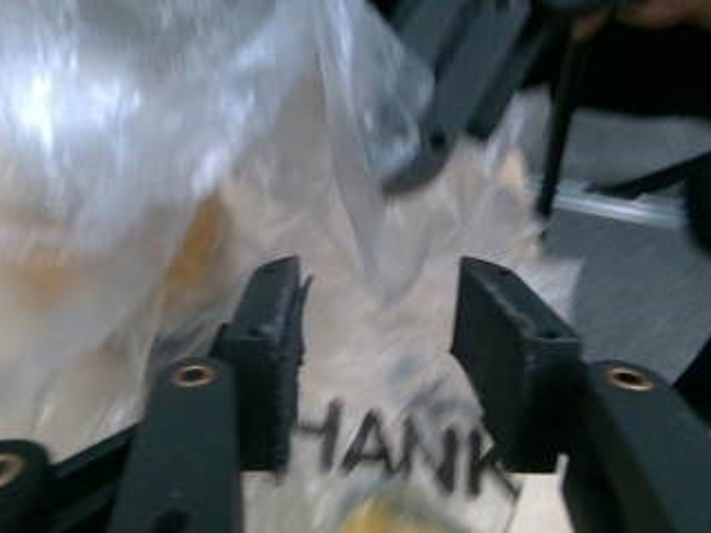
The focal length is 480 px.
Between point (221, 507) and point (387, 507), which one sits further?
point (387, 507)

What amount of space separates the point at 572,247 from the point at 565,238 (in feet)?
0.094

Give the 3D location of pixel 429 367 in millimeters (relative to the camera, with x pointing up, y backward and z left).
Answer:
(-50, -242, -37)

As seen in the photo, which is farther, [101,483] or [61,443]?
[61,443]

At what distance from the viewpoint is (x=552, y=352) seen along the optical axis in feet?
0.251

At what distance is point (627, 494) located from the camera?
0.059 metres

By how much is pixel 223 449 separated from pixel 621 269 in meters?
1.315

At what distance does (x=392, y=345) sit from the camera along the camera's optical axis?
0.247 metres

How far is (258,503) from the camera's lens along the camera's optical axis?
0.633ft

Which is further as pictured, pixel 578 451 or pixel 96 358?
pixel 96 358

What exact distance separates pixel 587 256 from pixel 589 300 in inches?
5.38

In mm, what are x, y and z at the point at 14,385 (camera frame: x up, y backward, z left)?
(-56, -220, 161)

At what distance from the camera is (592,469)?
0.073m

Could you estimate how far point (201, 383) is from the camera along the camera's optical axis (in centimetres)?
6.7

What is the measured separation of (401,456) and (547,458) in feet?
0.461

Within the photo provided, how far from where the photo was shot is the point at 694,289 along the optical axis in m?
1.181

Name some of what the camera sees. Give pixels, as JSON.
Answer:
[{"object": "bag", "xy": [34, 134]}]

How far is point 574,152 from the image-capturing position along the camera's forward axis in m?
1.444
